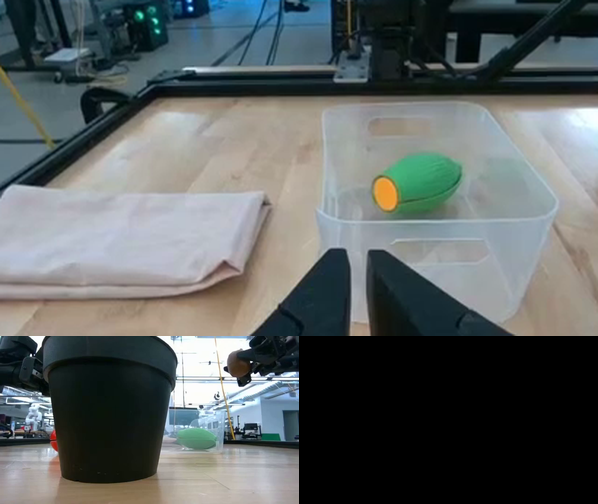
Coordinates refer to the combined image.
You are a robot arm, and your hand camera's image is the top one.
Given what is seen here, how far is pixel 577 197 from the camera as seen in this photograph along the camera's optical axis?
0.408m

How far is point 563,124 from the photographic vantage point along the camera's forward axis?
1.821 ft

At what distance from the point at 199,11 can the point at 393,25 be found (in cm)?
498.6

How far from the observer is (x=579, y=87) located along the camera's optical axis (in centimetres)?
64.2

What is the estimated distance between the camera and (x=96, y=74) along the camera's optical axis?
145.49 inches

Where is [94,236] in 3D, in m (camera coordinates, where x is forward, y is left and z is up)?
(0.375, 0.161, -0.054)

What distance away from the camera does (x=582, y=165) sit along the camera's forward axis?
46.1 centimetres

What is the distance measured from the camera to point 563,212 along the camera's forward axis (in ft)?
1.267

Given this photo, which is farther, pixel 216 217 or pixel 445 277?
pixel 216 217

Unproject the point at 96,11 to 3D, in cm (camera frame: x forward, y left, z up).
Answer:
(376.1, 155.6, 121.3)

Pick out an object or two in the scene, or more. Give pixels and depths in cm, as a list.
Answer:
- tub [438, 237]: 24.8 cm

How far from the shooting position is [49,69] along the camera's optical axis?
3.853 m

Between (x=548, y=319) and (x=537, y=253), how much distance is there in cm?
6.1

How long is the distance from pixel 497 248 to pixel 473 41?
0.825 meters

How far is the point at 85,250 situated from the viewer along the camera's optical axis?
0.357m

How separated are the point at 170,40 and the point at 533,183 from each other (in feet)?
15.348

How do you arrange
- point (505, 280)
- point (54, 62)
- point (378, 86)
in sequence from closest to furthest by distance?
point (505, 280) < point (378, 86) < point (54, 62)

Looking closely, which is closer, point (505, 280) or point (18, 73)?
point (505, 280)
